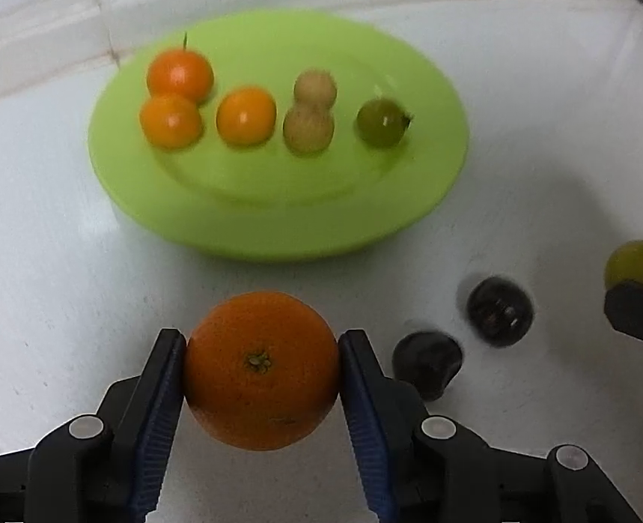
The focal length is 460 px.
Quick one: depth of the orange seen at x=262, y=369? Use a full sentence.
The camera sees the orange seen at x=262, y=369 at a depth of 9.7 centimeters.
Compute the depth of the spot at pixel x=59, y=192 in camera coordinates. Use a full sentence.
From where the picture was taken, the spot at pixel x=59, y=192 is about 22.6 centimeters away.
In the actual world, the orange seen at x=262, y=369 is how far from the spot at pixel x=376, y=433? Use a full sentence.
The spot at pixel x=376, y=433 lies at a distance from the orange seen at x=262, y=369 of about 2.9 centimeters.
